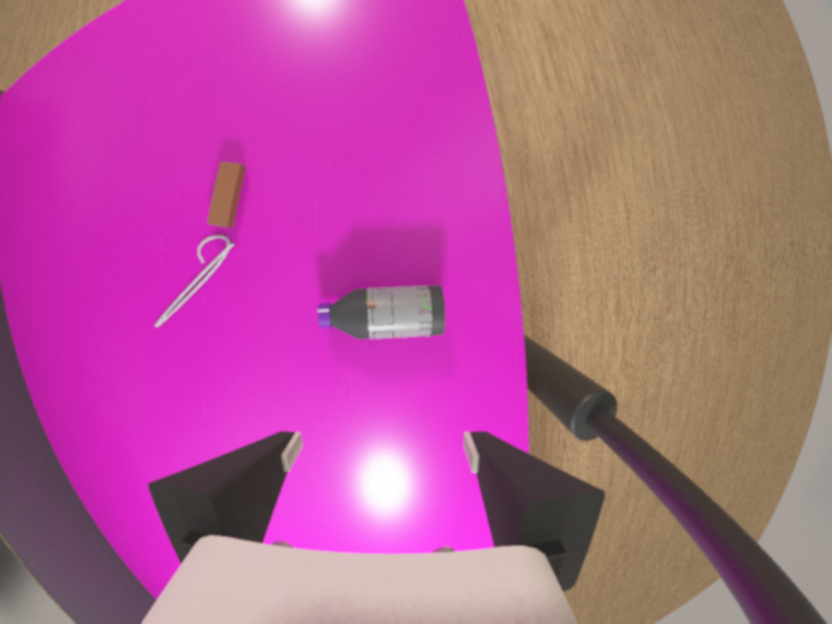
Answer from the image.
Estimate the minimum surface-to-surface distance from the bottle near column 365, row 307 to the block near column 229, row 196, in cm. 14.7
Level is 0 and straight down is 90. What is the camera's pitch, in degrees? 77
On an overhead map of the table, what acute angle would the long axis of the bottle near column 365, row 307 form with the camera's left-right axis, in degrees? 1
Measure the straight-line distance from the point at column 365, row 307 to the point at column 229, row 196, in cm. 21.3
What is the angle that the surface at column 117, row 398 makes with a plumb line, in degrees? 90
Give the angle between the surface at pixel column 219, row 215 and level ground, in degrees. 0
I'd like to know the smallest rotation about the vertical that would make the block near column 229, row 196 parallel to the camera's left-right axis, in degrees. 77
